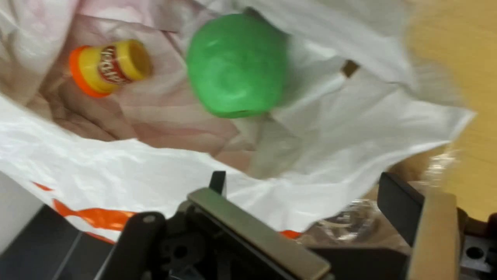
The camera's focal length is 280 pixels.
Question: Estimate the camera's range to the ball. Use meters. Tell me briefly.
Answer: About 0.193 m from the camera.

Question: Next: overall length of the tub. Use meters. Answer in a sentence.
Answer: That's around 0.070 m.

